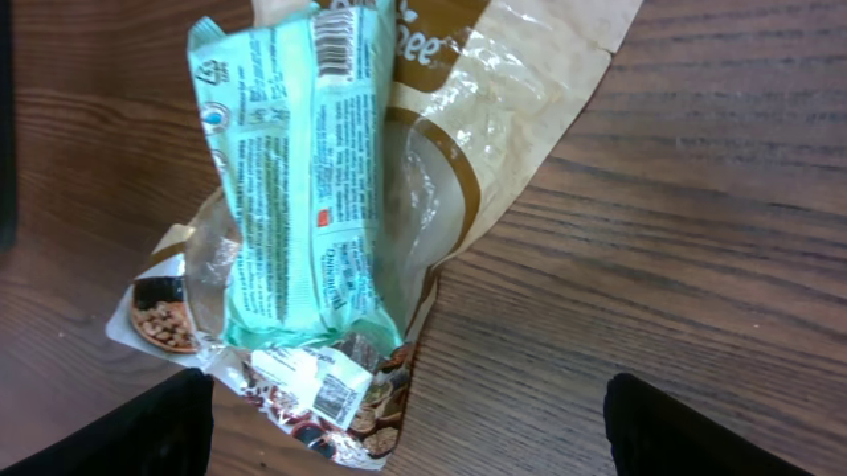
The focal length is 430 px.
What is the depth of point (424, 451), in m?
0.193
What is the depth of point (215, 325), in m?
0.185
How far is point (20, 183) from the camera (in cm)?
35.5
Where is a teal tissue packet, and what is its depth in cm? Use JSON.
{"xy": [293, 78], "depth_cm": 14.7}
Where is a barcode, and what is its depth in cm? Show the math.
Pixel: (334, 20)
Opposite edges: (315, 43), (352, 43)
Apparent span = 352 - 315 = 37 px
Actual span ~ 1.3 cm
Depth = focal length * actual span / apparent span = 430 * 1.3 / 37 = 15.1 cm
